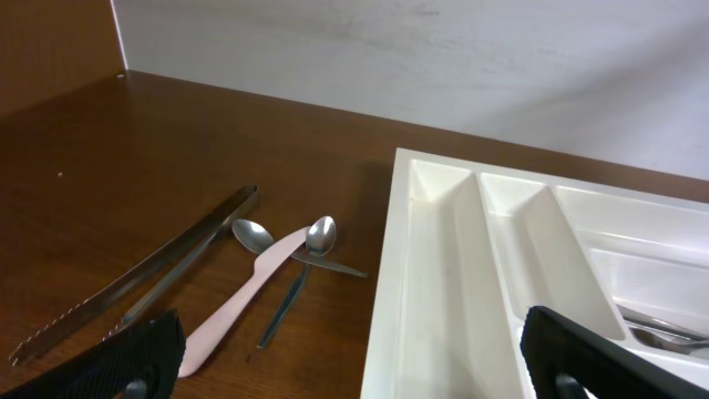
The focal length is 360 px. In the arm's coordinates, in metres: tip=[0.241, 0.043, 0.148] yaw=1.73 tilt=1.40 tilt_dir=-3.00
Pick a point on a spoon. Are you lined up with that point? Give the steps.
Spoon: at (321, 236)
Where the gripper would land if lowered vertically: below the picture
Error right in the picture: about -0.014 m
Error up in the picture: about 0.191 m
Picture right, in the arm's axes = (cos(yaw), sin(yaw)) = (cos(1.73), sin(1.73)) = (-0.159, 0.987)
Picture up, in the arm's axes = (-sin(yaw), cos(yaw)) = (-0.987, -0.159)
Move = error right * picture right + error up * picture up = -0.014 * (-0.159, 0.987) + 0.191 * (-0.987, -0.159) = (-0.186, -0.044) m
Target = tip + move = (0.241, 0.043) + (-0.186, -0.044) = (0.055, -0.001) m
Distance to move = sqrt((-0.186)^2 + (-0.044)^2) = 0.191 m
Lined up (within 0.02 m)? 0.191 >= 0.02, so no
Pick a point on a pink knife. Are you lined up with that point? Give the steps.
Pink knife: at (203, 339)
Where the gripper would land if lowered vertically: below the picture
Error right in the picture: about -0.088 m
Error up in the picture: about 0.088 m
Picture right, in the arm's axes = (cos(yaw), sin(yaw)) = (cos(1.73), sin(1.73)) = (-0.159, 0.987)
Picture up, in the arm's axes = (-sin(yaw), cos(yaw)) = (-0.987, -0.159)
Move = error right * picture right + error up * picture up = -0.088 * (-0.159, 0.987) + 0.088 * (-0.987, -0.159) = (-0.073, -0.101) m
Target = tip + move = (0.241, 0.043) + (-0.073, -0.101) = (0.168, -0.058) m
Distance to move = sqrt((-0.073)^2 + (-0.101)^2) = 0.125 m
Lined up (within 0.02 m)? 0.125 >= 0.02, so no
